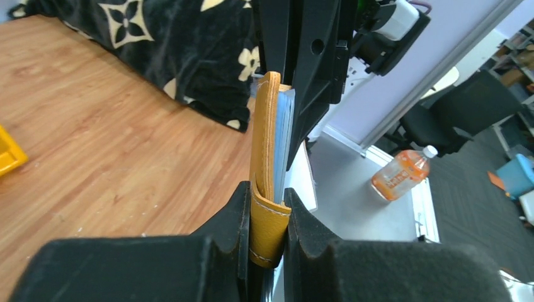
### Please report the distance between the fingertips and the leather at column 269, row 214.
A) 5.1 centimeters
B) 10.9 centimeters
A

